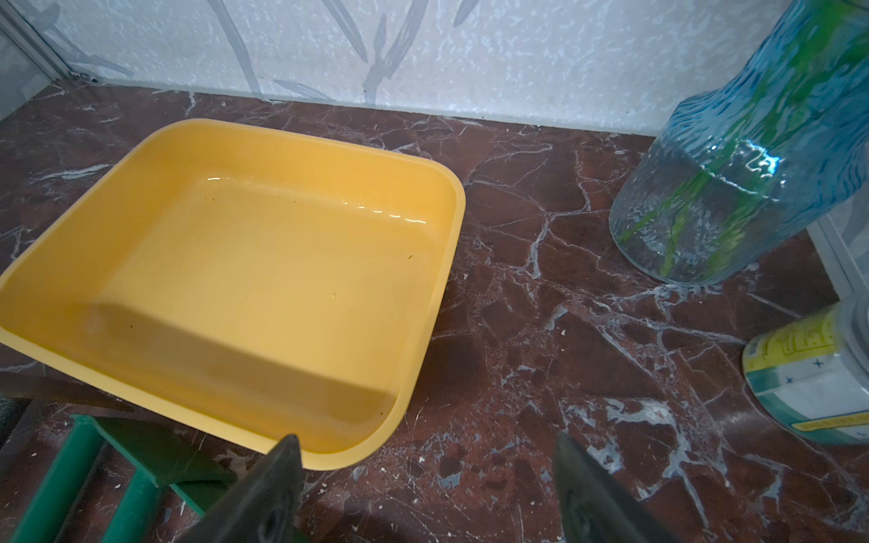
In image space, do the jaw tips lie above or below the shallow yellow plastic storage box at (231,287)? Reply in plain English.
In the image, the jaw tips are below the shallow yellow plastic storage box at (231,287).

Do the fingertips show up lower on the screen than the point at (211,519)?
No.

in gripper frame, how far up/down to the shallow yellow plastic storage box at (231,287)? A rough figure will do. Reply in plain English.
In the gripper's frame, the vertical correction needed to align with the shallow yellow plastic storage box at (231,287) is 0.06 metres down.

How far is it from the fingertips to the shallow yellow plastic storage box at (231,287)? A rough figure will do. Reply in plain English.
The distance from the fingertips to the shallow yellow plastic storage box at (231,287) is 0.30 metres.

